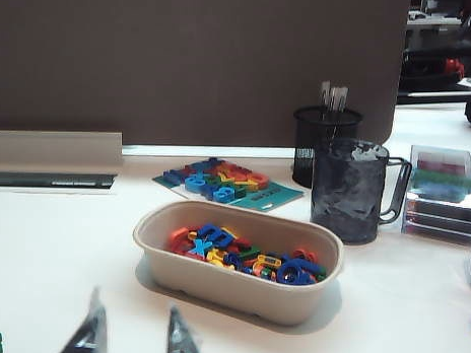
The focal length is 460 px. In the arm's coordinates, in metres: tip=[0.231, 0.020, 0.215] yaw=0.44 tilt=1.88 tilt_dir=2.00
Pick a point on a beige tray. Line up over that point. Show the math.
Beige tray: pixel (238, 289)
Going straight down, the gripper lands: below the picture
Offset right in the picture: about 0.052 m
Offset up in the picture: about 0.253 m
Picture right, in the arm's axes = (cos(yaw), sin(yaw)) = (cos(0.44), sin(0.44)) = (0.905, 0.426)
Picture up, in the arm's axes = (-sin(yaw), cos(yaw)) = (-0.426, 0.905)
Move = offset right * picture right + offset up * picture up = 0.052 * (0.905, 0.426) + 0.253 * (-0.426, 0.905) = (-0.061, 0.251) m
New position = tip + move = (0.231, 0.020) + (-0.061, 0.251) = (0.170, 0.271) m
Length of the move = sqrt((-0.061)^2 + 0.251^2) = 0.258 m
Lined up before moving (within 0.02 m)? 0.258 >= 0.02, so no
